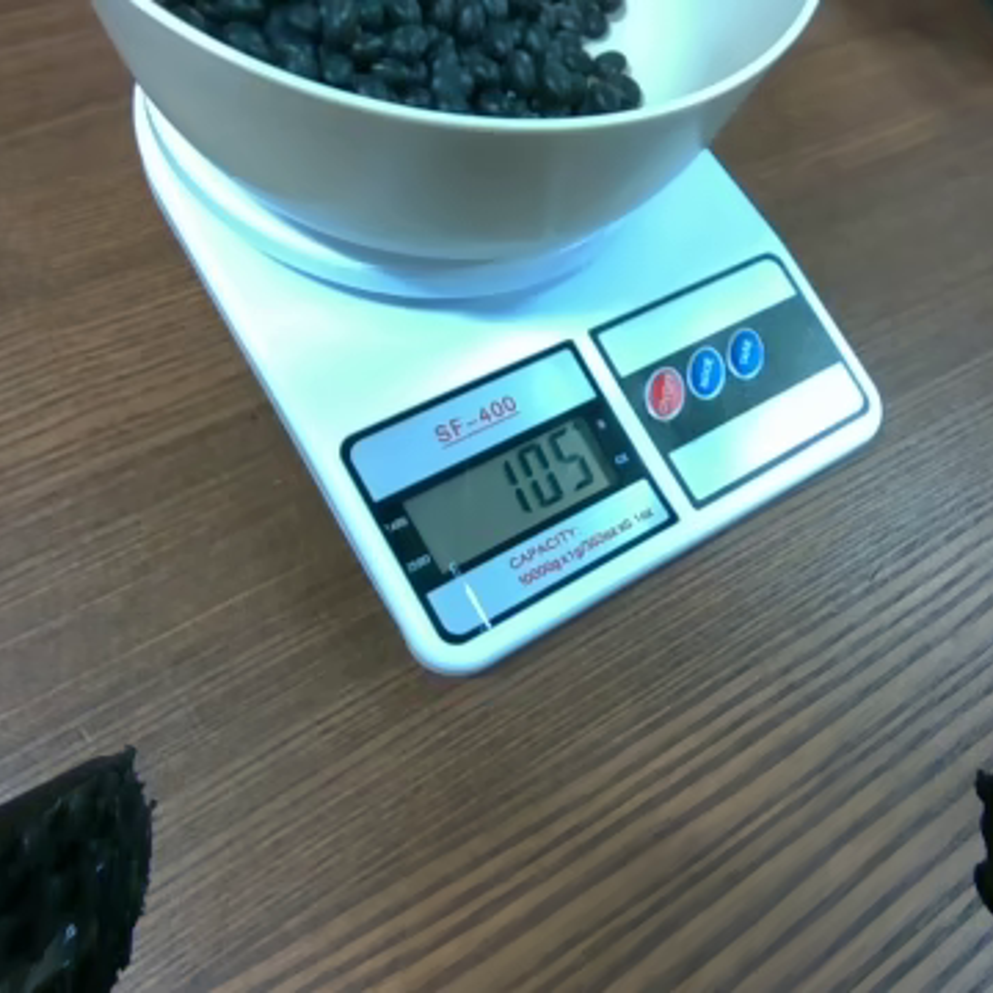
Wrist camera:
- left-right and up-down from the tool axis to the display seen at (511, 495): 0.7 inches to the left and 0.9 inches down
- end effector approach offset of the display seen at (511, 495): 5.0 inches
